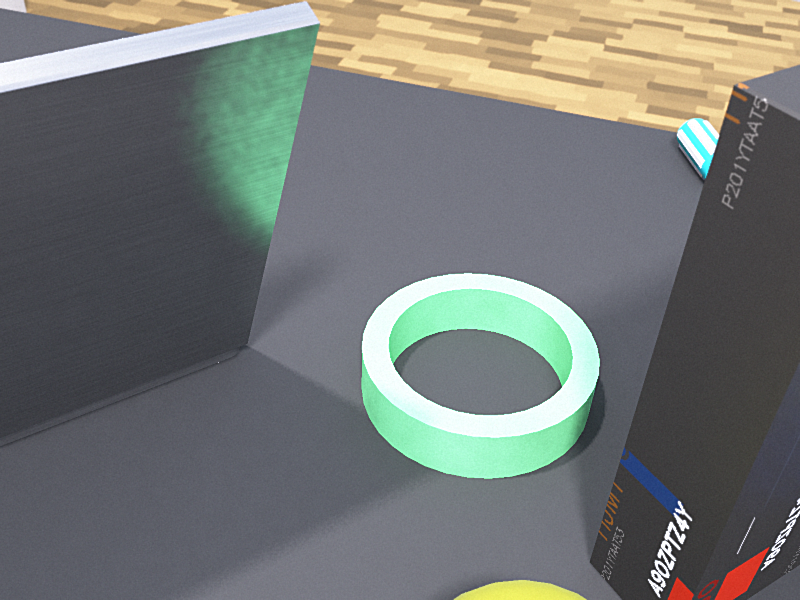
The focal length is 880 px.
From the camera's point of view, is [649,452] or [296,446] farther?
[296,446]

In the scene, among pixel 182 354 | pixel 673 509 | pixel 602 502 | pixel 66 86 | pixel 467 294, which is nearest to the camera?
pixel 66 86

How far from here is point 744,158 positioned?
198 millimetres

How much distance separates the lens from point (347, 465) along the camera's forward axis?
344 millimetres

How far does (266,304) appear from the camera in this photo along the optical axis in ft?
1.364

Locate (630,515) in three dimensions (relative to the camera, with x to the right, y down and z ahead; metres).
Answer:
(0.074, 0.069, 0.282)

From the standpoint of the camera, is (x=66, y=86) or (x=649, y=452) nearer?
(x=66, y=86)

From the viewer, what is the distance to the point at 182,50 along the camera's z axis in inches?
8.26

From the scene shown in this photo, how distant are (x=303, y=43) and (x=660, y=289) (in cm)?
26.4

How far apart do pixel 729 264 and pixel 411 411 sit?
0.499ft

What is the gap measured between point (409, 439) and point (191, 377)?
0.102 metres

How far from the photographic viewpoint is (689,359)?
0.770ft

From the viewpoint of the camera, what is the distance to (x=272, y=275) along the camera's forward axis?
432 mm

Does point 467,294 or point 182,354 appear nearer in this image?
point 182,354

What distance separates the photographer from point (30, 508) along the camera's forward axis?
323mm

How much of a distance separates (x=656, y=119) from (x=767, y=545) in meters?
2.042

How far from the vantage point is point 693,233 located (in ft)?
0.718

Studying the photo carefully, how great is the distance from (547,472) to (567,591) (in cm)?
10.3

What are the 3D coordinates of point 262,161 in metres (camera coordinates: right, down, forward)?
(-0.042, -0.042, 0.267)

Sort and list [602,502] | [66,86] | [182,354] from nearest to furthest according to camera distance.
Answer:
[66,86] < [602,502] < [182,354]

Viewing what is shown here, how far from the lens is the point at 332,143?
0.532m

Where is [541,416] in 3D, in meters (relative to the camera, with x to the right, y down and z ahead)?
(0.054, 0.044, 0.334)
